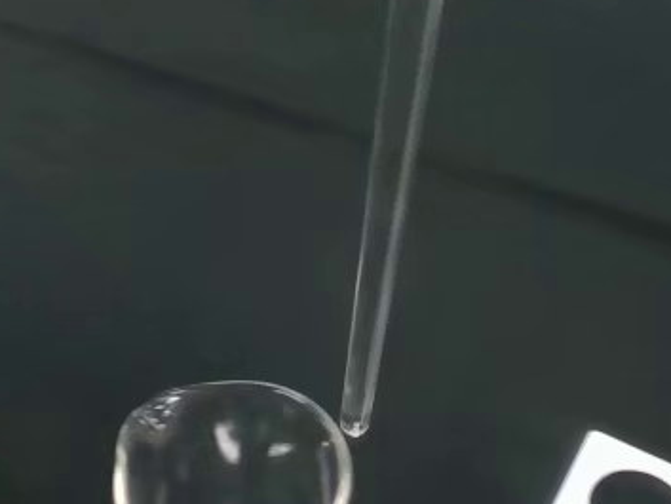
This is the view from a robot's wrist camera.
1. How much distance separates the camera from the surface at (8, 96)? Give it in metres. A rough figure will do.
Roughly 0.61 metres.
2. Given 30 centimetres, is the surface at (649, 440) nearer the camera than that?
no
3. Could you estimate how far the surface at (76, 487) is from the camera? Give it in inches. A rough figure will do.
Estimated at 18 inches.
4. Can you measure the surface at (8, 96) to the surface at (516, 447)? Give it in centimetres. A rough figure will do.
That's roughly 32 centimetres.
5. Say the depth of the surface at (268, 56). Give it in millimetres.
Somewhere near 639 millimetres.
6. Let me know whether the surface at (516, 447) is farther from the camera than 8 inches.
yes
